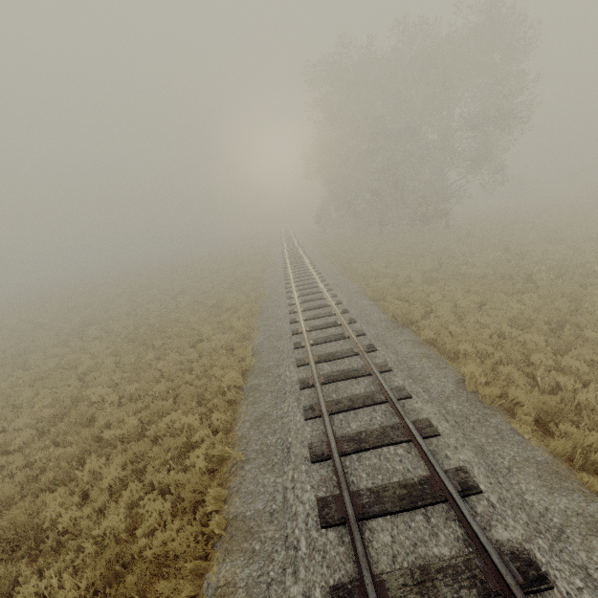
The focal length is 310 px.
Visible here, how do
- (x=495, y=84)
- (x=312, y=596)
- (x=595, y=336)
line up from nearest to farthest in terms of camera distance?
(x=312, y=596) < (x=595, y=336) < (x=495, y=84)

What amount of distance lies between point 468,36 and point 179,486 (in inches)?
1225

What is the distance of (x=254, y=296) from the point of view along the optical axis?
66.4 feet

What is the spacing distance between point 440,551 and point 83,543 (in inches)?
230

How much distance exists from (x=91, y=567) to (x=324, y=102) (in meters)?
33.0

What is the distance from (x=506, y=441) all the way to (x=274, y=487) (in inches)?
170

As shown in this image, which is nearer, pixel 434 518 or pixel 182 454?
pixel 434 518

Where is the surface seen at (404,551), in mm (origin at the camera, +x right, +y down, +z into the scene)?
(1400, 3361, 4041)

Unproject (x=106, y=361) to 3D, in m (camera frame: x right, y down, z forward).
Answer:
(-8.52, 2.77, 13.62)

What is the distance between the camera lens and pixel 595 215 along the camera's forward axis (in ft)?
76.5

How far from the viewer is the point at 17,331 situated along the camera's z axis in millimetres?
21806

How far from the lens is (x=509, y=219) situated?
29.6 meters

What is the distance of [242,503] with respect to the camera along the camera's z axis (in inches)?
212

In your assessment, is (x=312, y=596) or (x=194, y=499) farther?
(x=194, y=499)

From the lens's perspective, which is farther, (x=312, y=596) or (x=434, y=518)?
(x=434, y=518)

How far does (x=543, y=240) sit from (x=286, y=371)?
18.7m

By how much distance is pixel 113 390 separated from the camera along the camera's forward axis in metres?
10.8

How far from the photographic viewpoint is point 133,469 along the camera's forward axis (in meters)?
7.06

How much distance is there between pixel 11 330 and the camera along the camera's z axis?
2159 centimetres

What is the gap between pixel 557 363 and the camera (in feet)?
26.6

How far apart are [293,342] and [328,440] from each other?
5.14 metres

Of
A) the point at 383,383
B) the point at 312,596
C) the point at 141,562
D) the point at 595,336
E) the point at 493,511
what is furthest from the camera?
the point at 595,336
